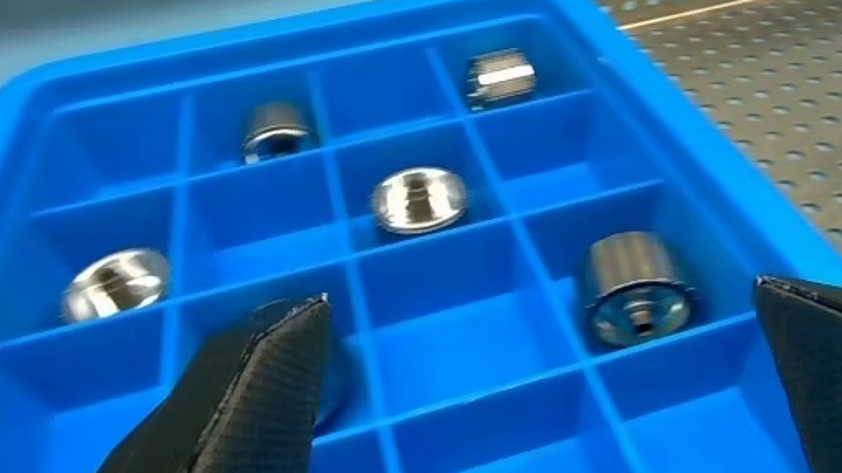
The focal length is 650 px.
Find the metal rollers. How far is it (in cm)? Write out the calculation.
Pixel: (419, 199)
Edge pixels: (373, 201), (465, 201)
Apparent size = 465 - 373 = 92 px
Real size: about 3.2 cm
Distance = focal length * real size / apparent size = 650 * 3.2 / 92 = 22.6 cm
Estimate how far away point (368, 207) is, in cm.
24.1
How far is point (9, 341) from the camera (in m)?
0.172
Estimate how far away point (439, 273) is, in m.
0.208
